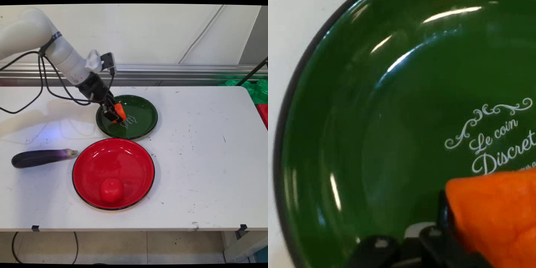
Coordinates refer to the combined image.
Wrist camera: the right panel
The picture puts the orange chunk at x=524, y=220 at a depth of 152 millimeters.
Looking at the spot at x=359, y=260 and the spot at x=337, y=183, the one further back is the spot at x=337, y=183.
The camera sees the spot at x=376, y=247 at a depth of 132 millimeters.
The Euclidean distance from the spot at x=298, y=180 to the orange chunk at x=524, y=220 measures 120 millimeters.
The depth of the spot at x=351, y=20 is 239 millimeters.
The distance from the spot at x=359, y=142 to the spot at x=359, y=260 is 126 millimeters.
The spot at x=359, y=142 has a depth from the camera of 248 millimeters.
